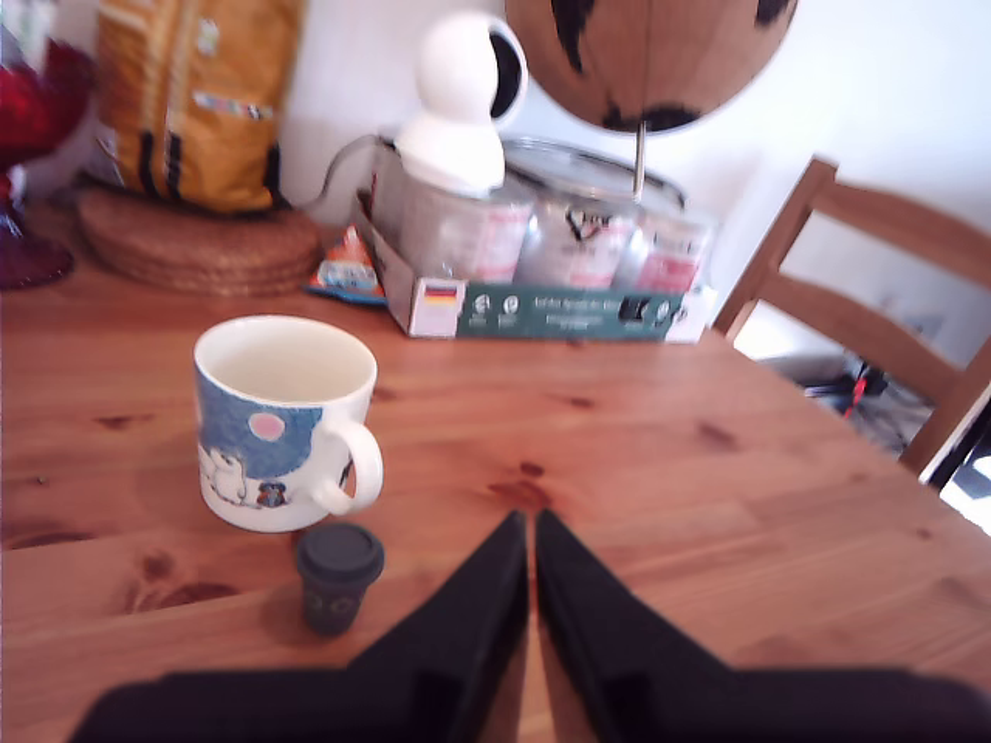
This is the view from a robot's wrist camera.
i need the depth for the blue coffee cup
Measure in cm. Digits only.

30.5

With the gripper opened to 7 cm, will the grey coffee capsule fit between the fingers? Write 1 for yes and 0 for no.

1

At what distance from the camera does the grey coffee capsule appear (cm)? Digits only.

28.1

